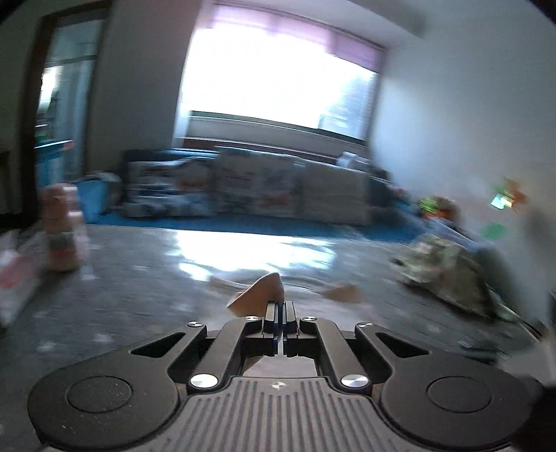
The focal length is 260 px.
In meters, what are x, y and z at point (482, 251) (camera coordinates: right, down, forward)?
(1.347, 0.051, 1.325)

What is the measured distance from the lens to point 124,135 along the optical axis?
1620 millimetres

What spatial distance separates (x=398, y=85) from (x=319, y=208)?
6.028ft

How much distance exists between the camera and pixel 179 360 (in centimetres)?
7.1

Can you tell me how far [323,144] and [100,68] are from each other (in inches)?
93.98

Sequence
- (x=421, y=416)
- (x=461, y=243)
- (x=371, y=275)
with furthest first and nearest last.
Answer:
(x=461, y=243)
(x=371, y=275)
(x=421, y=416)

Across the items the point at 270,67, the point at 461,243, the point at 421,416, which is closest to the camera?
the point at 421,416

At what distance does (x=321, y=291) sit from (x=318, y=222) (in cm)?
153.2

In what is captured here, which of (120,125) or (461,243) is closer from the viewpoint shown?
(461,243)

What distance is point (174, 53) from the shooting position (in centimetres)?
145.9

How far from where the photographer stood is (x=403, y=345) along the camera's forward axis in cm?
8.2

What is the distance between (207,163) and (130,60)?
112.9 cm

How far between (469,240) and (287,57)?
2522 mm

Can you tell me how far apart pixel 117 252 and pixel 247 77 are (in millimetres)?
2594

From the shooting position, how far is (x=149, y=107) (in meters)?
1.604

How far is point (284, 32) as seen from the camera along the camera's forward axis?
2.112 metres

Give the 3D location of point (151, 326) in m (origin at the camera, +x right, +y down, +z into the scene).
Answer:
(-0.177, 0.114, 0.313)

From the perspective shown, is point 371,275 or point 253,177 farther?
point 253,177

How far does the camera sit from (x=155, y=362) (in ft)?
0.209

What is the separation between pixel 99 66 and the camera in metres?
1.286

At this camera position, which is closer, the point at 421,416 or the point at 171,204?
the point at 421,416

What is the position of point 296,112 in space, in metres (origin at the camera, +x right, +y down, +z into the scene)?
(0.190, -1.469, 2.625)

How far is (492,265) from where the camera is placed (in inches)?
52.12
